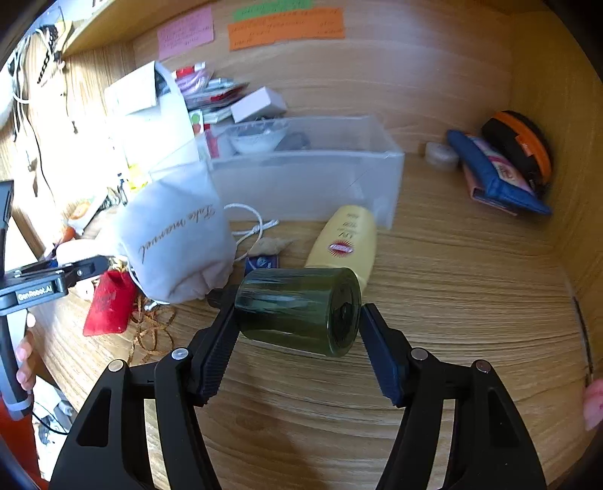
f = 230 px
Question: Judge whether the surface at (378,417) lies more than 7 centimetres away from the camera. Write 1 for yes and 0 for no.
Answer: 1

